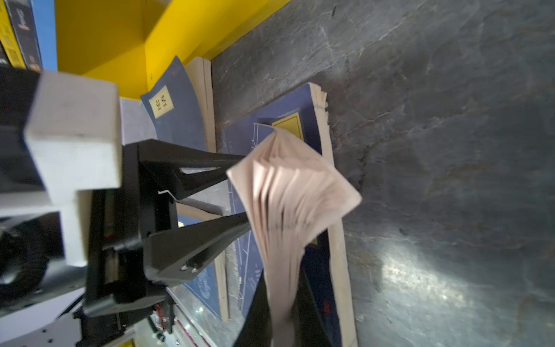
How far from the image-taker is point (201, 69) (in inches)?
9.47

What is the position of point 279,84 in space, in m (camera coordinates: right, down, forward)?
(0.001, -0.070, 0.174)

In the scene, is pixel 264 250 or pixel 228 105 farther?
pixel 228 105

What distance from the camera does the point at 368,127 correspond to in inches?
4.98

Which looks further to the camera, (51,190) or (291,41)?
(291,41)

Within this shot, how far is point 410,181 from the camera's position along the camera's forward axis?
0.371ft

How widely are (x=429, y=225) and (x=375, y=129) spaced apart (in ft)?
0.195

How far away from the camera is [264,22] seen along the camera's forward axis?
0.183 meters

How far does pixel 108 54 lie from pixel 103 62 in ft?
0.052

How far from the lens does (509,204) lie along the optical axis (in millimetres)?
88

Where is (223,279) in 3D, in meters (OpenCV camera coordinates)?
(-0.071, 0.134, 0.252)

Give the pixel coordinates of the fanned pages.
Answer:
[288, 195]

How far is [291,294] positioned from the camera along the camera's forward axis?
0.073 metres

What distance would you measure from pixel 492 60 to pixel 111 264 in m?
0.208

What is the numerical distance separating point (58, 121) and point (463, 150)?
0.166 m

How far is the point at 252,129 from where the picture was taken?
0.179 meters

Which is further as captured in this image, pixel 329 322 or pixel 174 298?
pixel 174 298

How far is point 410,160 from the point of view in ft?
0.369
